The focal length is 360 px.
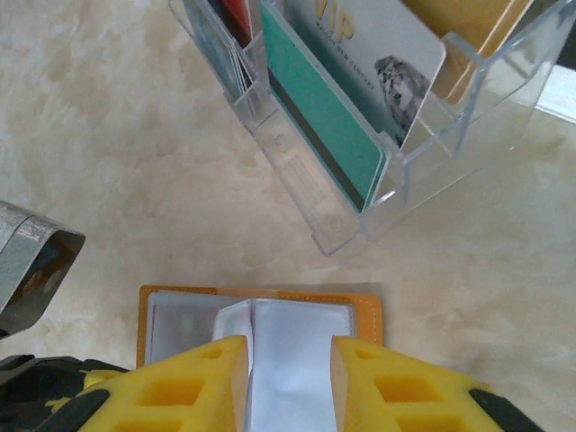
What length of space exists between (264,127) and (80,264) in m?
0.189

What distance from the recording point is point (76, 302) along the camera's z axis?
278 mm

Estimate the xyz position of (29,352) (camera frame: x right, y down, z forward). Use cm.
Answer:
(-21.9, 11.2, 29.6)

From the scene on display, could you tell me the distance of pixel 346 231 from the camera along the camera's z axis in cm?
18.5

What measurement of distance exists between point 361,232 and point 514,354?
0.274 ft

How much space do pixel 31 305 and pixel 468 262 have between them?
18.5 cm

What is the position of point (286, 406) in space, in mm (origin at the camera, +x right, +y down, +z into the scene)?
(-1, 95, 179)

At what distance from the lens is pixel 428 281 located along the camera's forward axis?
16.6 centimetres

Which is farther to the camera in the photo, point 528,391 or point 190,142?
point 190,142

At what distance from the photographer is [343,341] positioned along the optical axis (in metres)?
0.085

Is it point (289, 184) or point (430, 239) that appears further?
point (289, 184)

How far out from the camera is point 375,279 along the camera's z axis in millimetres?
177

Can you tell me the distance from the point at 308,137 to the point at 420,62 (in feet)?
0.249

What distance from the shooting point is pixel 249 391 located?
7.38 inches

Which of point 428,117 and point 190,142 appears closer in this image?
point 428,117

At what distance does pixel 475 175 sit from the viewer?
0.534 feet

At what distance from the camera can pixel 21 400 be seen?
0.133 meters

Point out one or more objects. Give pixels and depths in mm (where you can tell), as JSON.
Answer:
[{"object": "white VIP card", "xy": [378, 55], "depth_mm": 109}, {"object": "teal card", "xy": [316, 127], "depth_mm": 151}, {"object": "clear acrylic stand", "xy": [423, 135]}]
